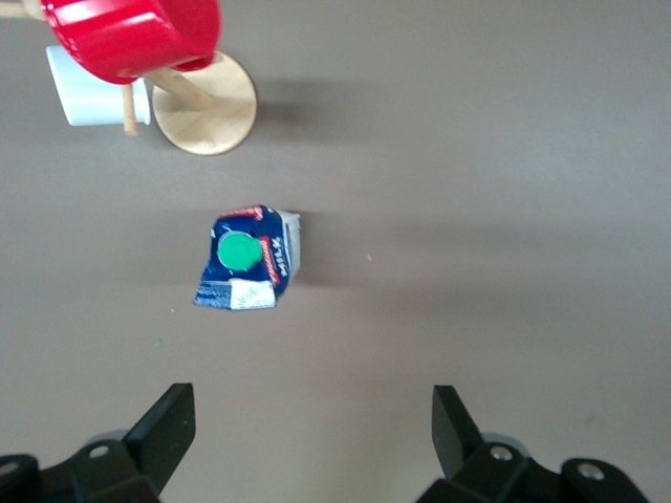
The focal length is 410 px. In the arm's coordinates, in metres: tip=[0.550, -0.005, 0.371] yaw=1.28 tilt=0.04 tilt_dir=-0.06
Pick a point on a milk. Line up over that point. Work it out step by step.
Milk: at (250, 272)
Going straight down, the gripper lands at: (328, 265)
Gap right in the image ≈ -0.062 m
Gap up in the image ≈ 0.025 m
Image right, in the arm's axes = (cos(yaw), sin(yaw)) = (cos(1.28), sin(1.28)) = (0.287, 0.958)
Image up, in the arm's axes = (-sin(yaw), cos(yaw)) = (-0.958, 0.287)
Move = gap right × image right + gap up × image up = -0.062 × (0.287, 0.958) + 0.025 × (-0.958, 0.287) = (-0.042, -0.052) m
New position = tip + move = (0.550, -0.005) + (-0.042, -0.052) = (0.508, -0.057) m
Length of the move = √((-0.042)² + (-0.052)²) = 0.067 m
Lined up before the move (within 0.02 m)? 0.067 ≥ 0.02, so no
